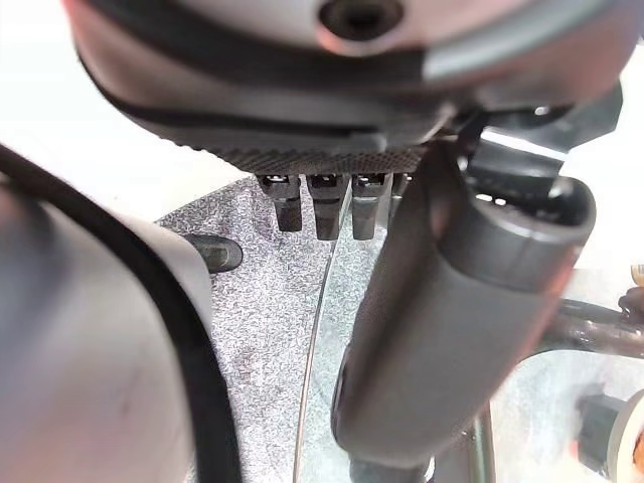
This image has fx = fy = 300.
Relative to the camera, the spot at 38,202 sits at a depth of 14.7 cm.
The depth of the spot at 359,324 is 9.0 cm.
From the viewpoint of this photo, the spot at 226,28 is 4.7 cm away.
The photo places the spot at 421,427 at a depth of 8.5 cm.
Depth comparison of the spot at 15,256 and the spot at 243,302: the farther is the spot at 243,302.
The distance from the camera to the spot at 418,49 comes out to 4.6 cm.
